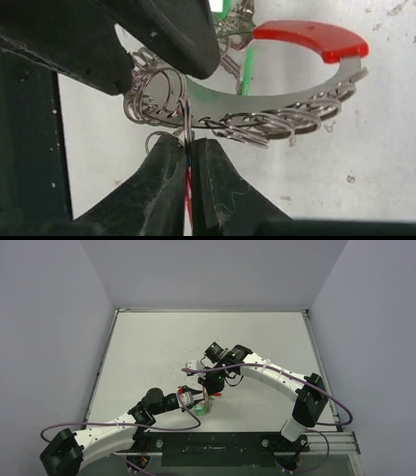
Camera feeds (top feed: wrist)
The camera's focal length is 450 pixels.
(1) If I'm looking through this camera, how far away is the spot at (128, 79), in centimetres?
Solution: 14.7 centimetres
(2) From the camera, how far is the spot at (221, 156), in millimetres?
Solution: 120 millimetres
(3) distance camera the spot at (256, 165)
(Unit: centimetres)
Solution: 29.9 centimetres
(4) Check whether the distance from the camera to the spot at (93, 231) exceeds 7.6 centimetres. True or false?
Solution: false
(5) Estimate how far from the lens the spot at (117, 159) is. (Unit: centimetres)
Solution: 31.6 centimetres
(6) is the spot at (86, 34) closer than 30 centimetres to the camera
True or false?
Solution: true
